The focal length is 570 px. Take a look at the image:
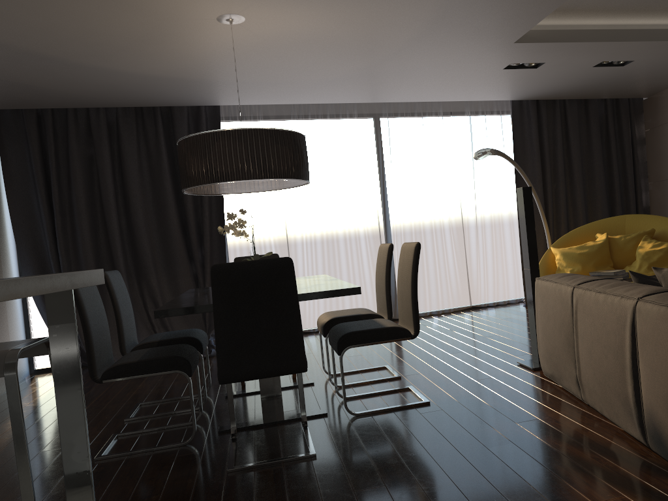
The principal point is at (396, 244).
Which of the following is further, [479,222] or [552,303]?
[479,222]

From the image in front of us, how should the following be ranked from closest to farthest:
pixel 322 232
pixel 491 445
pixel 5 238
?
1. pixel 491 445
2. pixel 5 238
3. pixel 322 232

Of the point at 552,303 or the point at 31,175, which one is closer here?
the point at 552,303

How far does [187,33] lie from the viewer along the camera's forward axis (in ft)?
12.6

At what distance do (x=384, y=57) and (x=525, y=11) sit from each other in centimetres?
124

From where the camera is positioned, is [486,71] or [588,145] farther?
[588,145]

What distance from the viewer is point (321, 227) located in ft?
21.5

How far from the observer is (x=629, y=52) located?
17.5 ft

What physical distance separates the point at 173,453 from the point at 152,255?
10.8 feet

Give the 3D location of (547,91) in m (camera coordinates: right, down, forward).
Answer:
(1.73, -1.76, 6.60)

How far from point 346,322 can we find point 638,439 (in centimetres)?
186

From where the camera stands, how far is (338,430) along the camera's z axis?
121 inches

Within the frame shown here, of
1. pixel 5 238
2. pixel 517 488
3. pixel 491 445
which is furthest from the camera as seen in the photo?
pixel 5 238

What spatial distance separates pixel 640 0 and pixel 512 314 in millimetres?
3412

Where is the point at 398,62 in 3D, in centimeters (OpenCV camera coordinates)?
(2, -157, 496)

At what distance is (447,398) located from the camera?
348 centimetres

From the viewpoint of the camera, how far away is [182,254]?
19.5 feet

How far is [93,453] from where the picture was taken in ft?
10.2

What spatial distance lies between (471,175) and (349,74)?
2521 millimetres

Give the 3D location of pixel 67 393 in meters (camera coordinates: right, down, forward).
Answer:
(-0.86, 0.39, 1.49)

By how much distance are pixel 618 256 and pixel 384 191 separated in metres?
2.76

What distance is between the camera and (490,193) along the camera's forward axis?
7.28 meters

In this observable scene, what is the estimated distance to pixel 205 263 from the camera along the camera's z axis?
5983 mm
